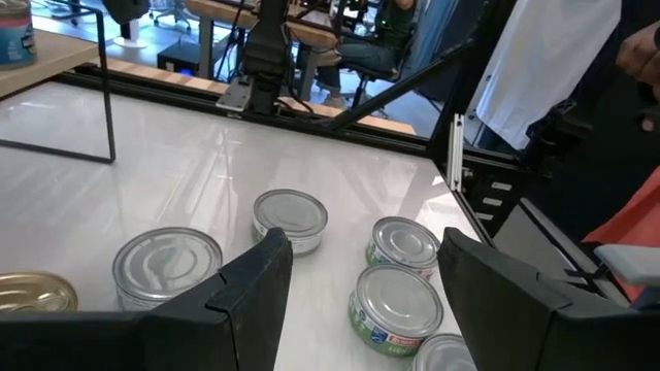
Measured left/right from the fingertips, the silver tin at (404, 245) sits 7.1 centimeters right.
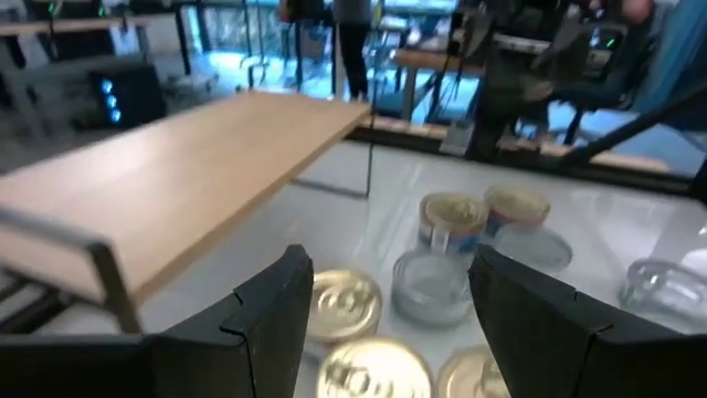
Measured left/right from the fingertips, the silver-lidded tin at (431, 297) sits 6.1 centimeters right.
